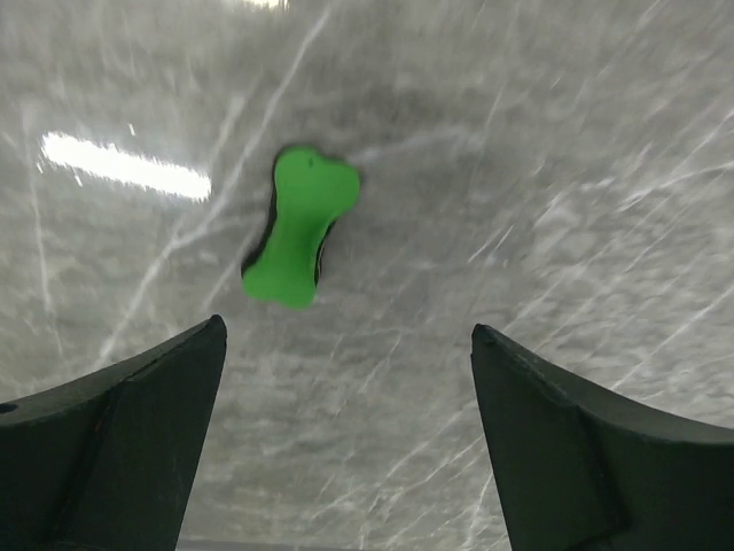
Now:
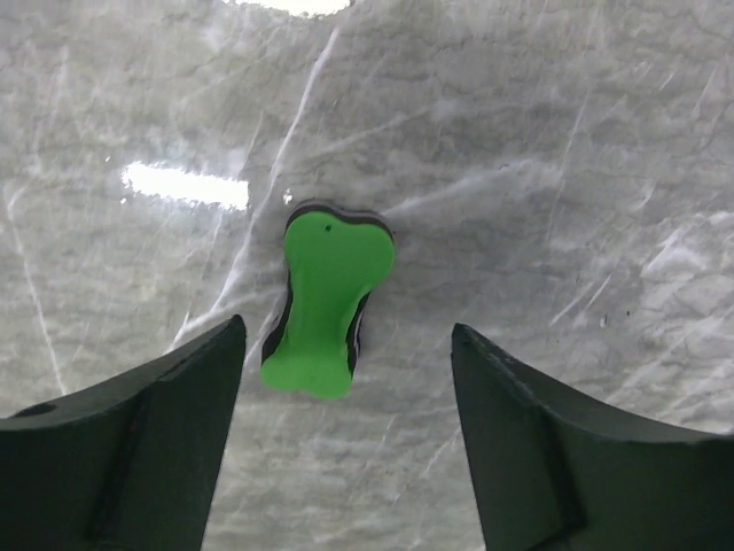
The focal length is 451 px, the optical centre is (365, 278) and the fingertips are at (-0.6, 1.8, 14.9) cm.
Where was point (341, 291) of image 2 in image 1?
[315, 216]
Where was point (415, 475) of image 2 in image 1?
[355, 391]
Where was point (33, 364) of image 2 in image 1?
[23, 273]
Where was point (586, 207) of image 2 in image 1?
[498, 170]
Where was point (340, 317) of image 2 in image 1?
[311, 239]
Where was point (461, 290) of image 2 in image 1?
[403, 229]
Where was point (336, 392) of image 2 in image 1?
[302, 304]
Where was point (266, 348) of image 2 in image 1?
[245, 265]
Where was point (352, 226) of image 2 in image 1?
[329, 165]
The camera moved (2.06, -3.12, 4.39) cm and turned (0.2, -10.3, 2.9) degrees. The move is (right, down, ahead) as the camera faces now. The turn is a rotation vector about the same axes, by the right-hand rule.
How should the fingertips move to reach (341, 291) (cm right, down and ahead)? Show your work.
In image 1: (315, 216)
Lens distortion: small
Without the rotation = (315, 216) rotated by (-0.2, 10.3, -2.9) degrees = (393, 218)
Disparity in y = 218 - 291 = -73 px
Pixels from centre = 218 - 278 = -60 px
Depth = (focal length * move down - pixels from centre * move ahead) / disparity = (451 * (-3.12) - (-60) * 4.39) / (-73) = (-1407.12 - (-263.4)) / (-73) = -1143.72 / (-73) = 15.7 cm
Right of the camera = (x - centre x) * depth / focal length = (341 - 365) * 15.7 / 451 = -0.8 cm
Down from the camera = (y - centre y) * depth / focal length = (291 - 278) * 15.7 / 451 = 0.5 cm
From the fingertips = (right, down, depth) - fingertips = (-0.8, 0.5, 15.7) - (-0.6, 1.8, 14.9) = (-0.2, -1.3, 0.8) cm
Is that point where the fingertips would close? no
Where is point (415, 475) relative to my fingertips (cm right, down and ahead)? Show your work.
In image 1: (355, 391)
Lens distortion: small
Without the rotation = (355, 391) rotated by (-0.2, 10.3, -2.9) degrees = (443, 393)
Disparity in y = 393 - 475 = -82 px
Pixels from centre = 393 - 278 = 115 px
Depth = (focal length * move down - pixels from centre * move ahead) / disparity = (451 * (-3.12) - 115 * 4.39) / (-82) = (-1407.12 - 504.85) / (-82) = -1911.97 / (-82) = 23.3 cm
Right of the camera = (x - centre x) * depth / focal length = (415 - 365) * 23.3 / 451 = 2.6 cm
Down from the camera = (y - centre y) * depth / focal length = (475 - 278) * 23.3 / 451 = 10.2 cm
From the fingertips = (right, down, depth) - fingertips = (2.6, 10.2, 23.3) - (-0.6, 1.8, 14.9) = (3.2, 8.4, 8.4) cm
Is that point where the fingertips would close? no
